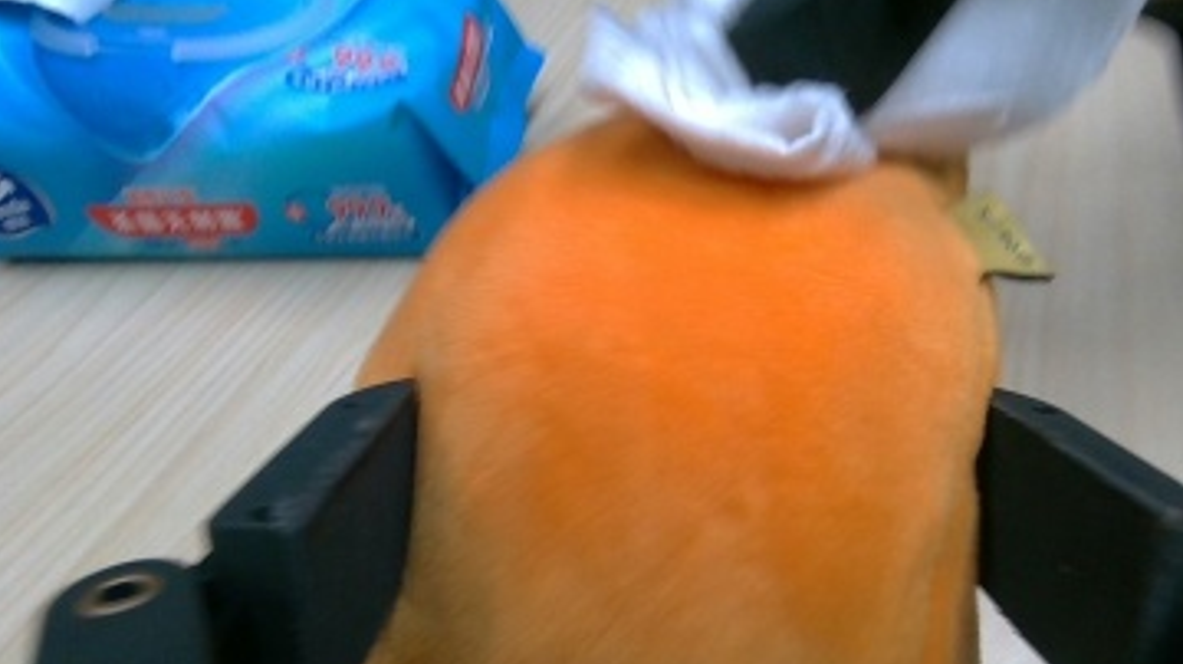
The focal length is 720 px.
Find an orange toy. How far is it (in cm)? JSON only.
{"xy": [698, 474], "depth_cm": 7.3}
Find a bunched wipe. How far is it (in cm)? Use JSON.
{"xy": [747, 106], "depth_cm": 8.3}
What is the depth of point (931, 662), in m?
0.08
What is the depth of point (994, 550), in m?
0.09
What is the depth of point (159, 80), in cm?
22.7
